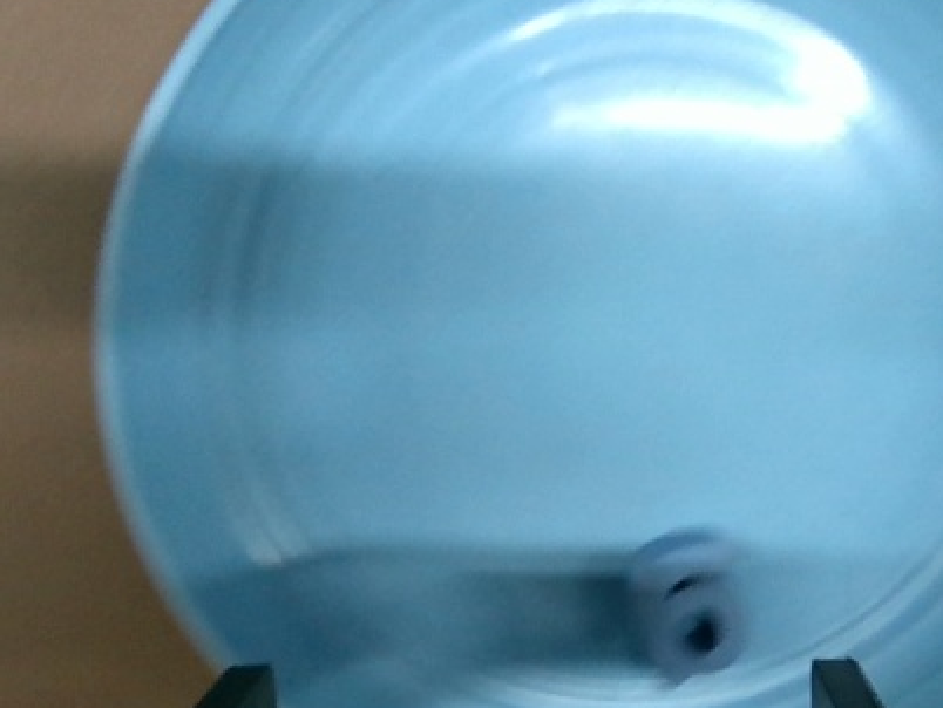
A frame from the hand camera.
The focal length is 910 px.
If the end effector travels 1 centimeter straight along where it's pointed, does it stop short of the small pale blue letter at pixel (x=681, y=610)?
Yes.
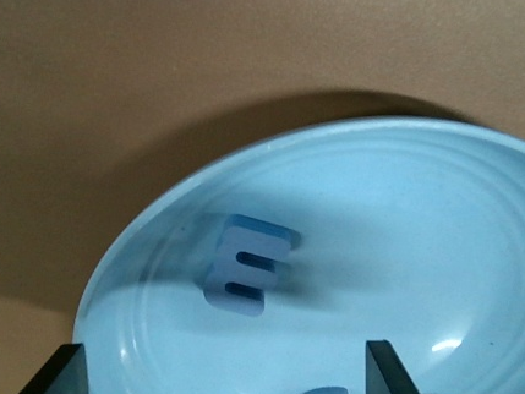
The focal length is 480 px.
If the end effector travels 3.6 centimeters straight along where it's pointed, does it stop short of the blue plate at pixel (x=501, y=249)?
No.
